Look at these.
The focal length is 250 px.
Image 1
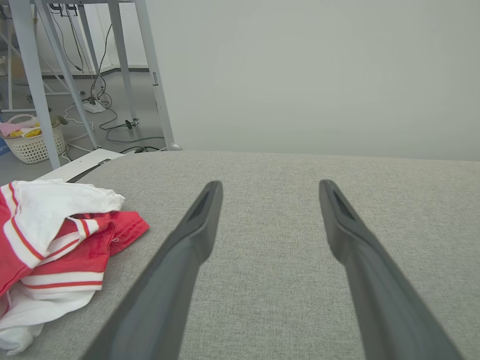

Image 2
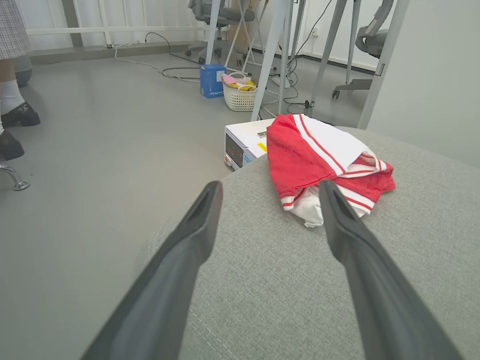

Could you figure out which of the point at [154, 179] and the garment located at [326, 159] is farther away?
the point at [154, 179]

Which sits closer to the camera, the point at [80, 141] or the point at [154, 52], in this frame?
the point at [80, 141]

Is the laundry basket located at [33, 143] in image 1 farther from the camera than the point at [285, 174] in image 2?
yes

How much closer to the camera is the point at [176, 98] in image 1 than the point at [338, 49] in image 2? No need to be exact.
71 in

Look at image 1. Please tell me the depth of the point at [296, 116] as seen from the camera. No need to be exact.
~25 in

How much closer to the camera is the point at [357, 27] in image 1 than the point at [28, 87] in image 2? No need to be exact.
53 in

